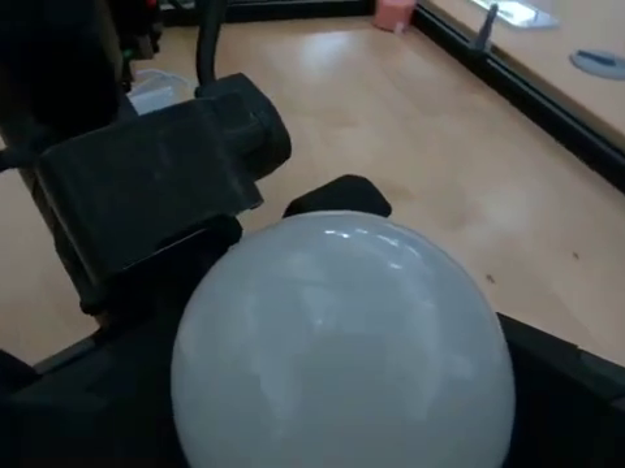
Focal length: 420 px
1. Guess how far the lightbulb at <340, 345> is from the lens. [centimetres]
6.4 cm
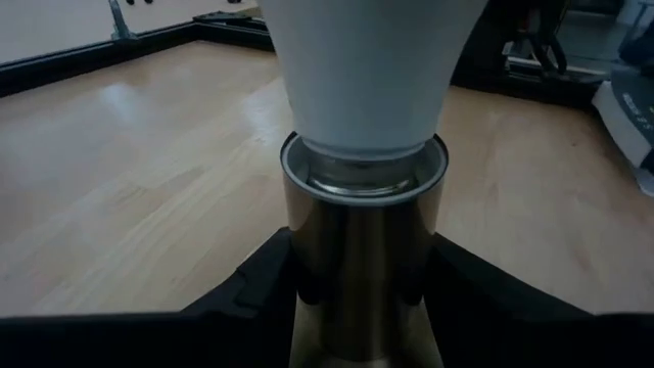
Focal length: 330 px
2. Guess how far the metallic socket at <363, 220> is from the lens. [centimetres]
7.1 cm
